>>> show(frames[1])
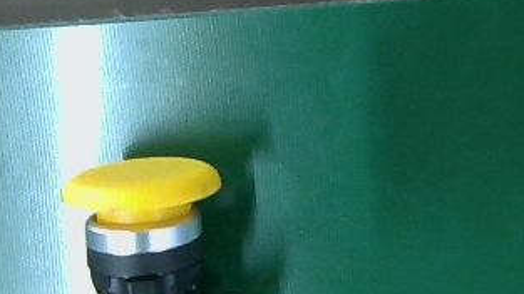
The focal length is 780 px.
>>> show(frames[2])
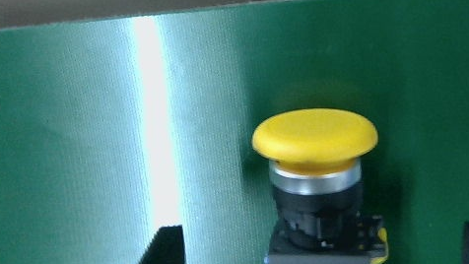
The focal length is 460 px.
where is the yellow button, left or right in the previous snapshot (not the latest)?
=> left
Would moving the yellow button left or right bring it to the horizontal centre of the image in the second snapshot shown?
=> left
